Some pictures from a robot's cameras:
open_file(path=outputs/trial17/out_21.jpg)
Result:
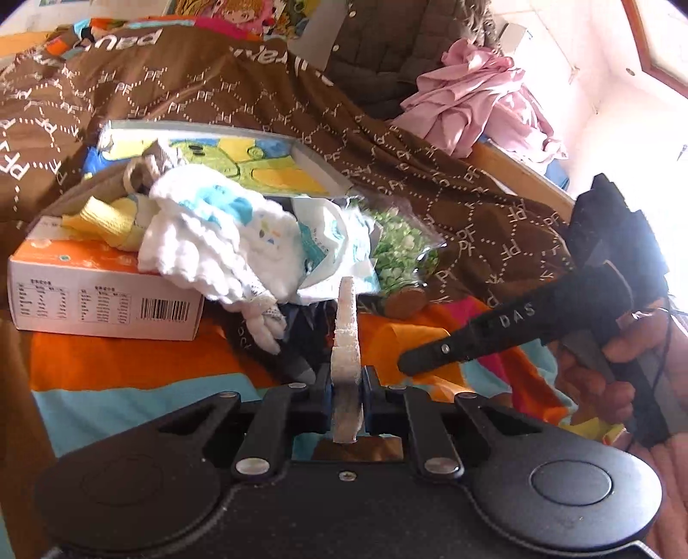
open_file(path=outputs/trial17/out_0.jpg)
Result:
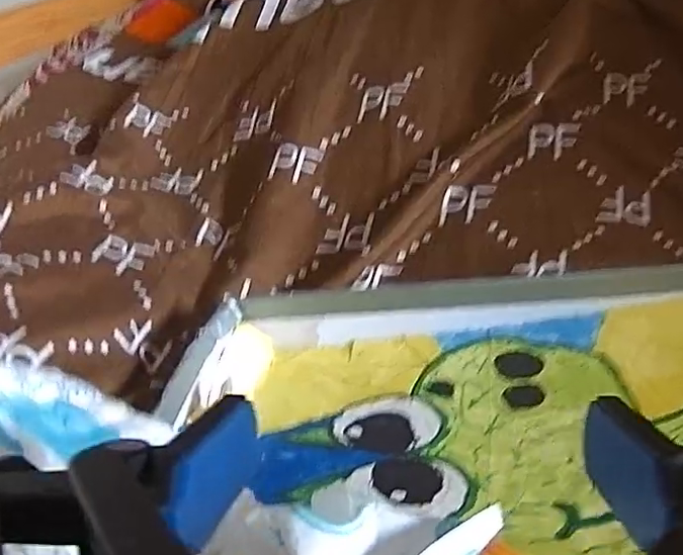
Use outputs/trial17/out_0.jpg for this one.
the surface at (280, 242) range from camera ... 463 millimeters
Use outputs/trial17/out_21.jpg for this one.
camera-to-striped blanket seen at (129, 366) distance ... 148 millimeters
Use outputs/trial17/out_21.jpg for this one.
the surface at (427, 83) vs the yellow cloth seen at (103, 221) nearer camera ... The yellow cloth seen at (103, 221)
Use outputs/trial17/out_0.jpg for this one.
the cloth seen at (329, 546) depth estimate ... 202 millimeters
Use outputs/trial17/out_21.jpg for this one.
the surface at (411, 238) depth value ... 364 millimeters
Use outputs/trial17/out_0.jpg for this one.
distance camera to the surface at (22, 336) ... 359 millimeters
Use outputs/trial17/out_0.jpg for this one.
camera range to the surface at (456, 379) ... 366 millimeters
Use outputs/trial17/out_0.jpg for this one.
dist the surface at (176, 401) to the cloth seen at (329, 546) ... 154 millimeters
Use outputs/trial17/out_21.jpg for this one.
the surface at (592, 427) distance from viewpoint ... 272 millimeters
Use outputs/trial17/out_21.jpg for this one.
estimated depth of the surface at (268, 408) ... 84 millimeters
